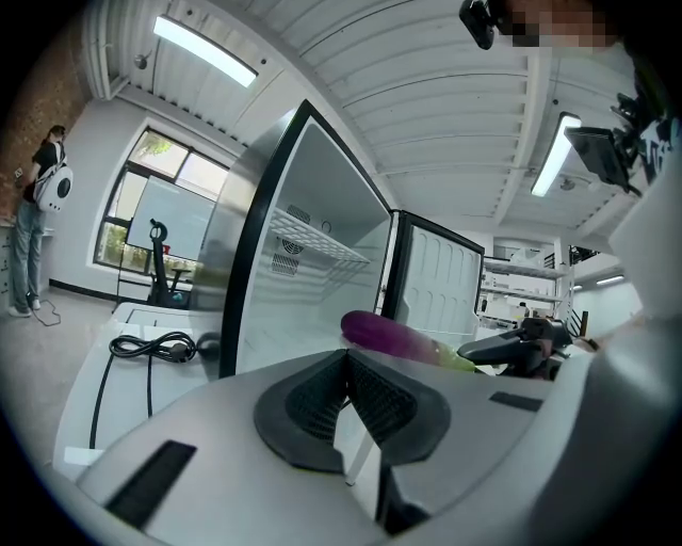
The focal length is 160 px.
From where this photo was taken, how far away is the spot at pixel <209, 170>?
It's roughly 78.6 inches from the lens.

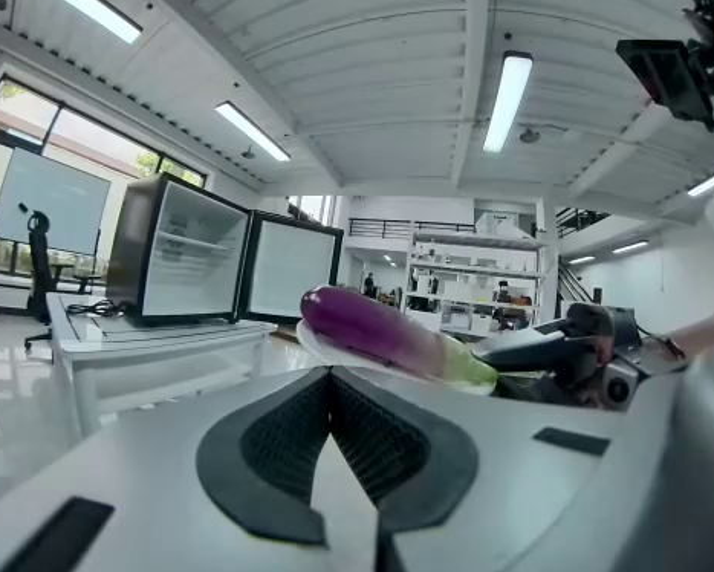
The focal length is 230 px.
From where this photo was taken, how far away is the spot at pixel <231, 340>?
It's roughly 28.7 inches from the lens.

